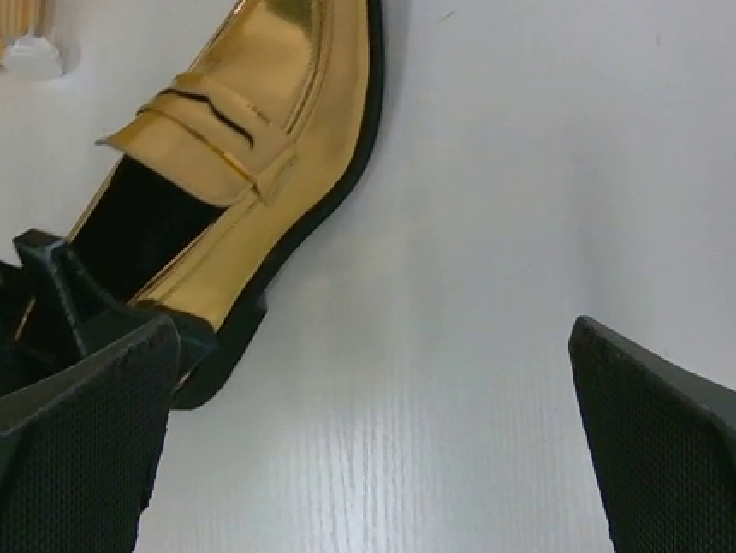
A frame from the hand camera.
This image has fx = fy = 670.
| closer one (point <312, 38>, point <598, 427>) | point <598, 427> |
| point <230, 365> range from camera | 14.3 inches |
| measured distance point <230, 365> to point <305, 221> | 3.5 inches |
